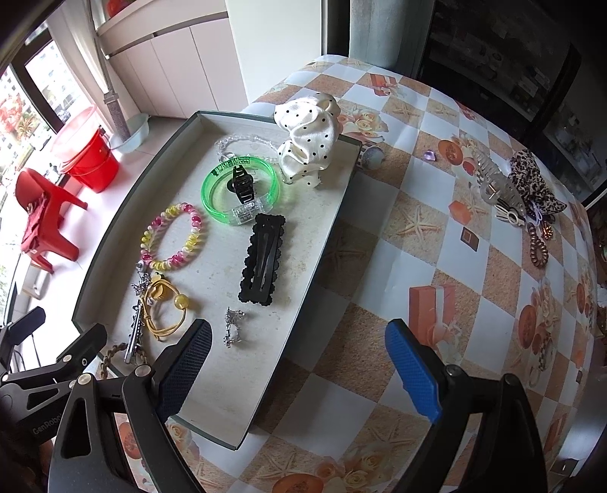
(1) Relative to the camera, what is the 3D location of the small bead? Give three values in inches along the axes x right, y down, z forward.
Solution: (6.7, -5.2, 9.6)
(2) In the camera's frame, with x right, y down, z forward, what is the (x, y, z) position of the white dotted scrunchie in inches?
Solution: (0.4, -3.4, 6.5)
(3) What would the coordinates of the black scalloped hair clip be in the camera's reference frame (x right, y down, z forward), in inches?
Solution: (-1.2, 0.2, 7.6)
